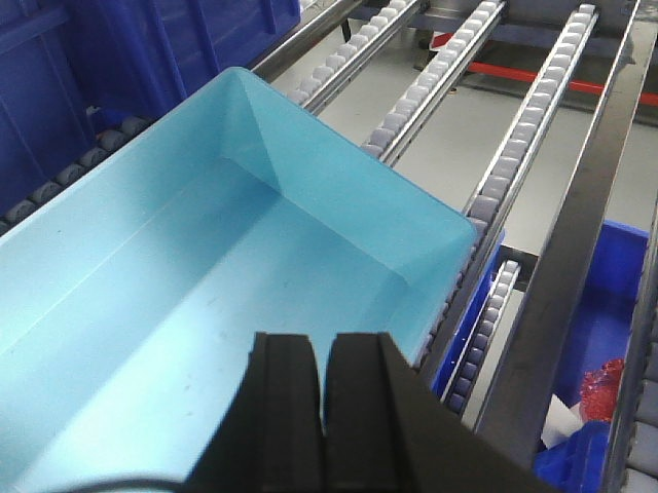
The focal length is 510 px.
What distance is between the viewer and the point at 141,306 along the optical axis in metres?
0.386

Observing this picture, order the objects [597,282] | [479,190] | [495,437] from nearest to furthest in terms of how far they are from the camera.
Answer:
[495,437]
[479,190]
[597,282]

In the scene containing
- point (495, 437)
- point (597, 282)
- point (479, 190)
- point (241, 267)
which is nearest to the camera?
point (495, 437)

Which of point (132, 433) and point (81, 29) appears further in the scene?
point (81, 29)

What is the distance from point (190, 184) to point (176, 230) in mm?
46

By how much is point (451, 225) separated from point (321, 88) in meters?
0.416

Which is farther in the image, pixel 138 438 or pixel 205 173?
pixel 205 173

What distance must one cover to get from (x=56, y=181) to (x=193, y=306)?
283 millimetres

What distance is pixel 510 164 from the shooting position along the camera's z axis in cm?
58.4

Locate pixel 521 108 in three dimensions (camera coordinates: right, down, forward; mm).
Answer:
(248, -155, 658)

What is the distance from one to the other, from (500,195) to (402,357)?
0.477 meters

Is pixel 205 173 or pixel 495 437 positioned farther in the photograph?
pixel 205 173

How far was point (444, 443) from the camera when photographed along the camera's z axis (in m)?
0.075

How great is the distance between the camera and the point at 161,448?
0.341m

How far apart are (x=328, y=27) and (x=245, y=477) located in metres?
0.806

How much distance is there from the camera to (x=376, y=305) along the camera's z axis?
0.424m

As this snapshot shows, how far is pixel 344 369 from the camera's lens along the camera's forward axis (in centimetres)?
10.0

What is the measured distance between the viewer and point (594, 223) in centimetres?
46.3

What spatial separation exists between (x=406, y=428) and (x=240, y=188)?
40.9cm

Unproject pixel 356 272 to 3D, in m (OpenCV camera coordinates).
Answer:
(0.024, 0.038, 0.440)

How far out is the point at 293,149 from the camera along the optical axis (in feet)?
1.422

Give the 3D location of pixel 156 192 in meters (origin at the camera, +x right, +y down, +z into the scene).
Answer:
(-0.139, -0.029, 0.411)

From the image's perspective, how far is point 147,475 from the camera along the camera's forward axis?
33.4 centimetres
